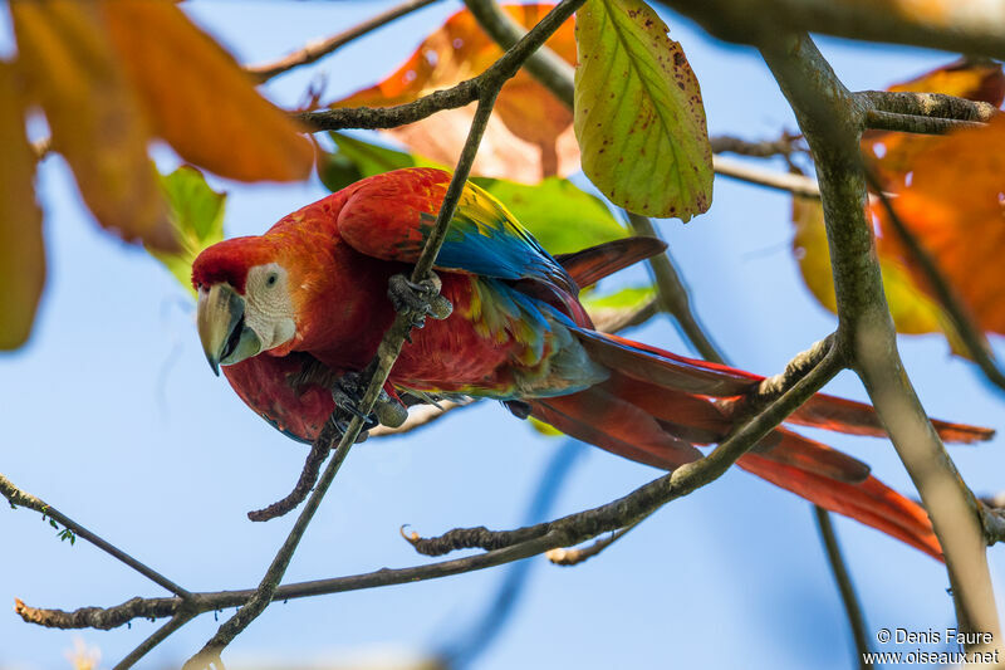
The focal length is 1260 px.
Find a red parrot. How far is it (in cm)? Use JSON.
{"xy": [494, 338], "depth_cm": 124.6}
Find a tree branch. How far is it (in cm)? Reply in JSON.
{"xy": [483, 561], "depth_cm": 108.9}
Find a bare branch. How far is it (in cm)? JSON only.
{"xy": [877, 327], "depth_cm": 97.9}
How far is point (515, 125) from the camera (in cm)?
138.0
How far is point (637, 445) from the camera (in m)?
1.306
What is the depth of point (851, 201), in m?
0.928
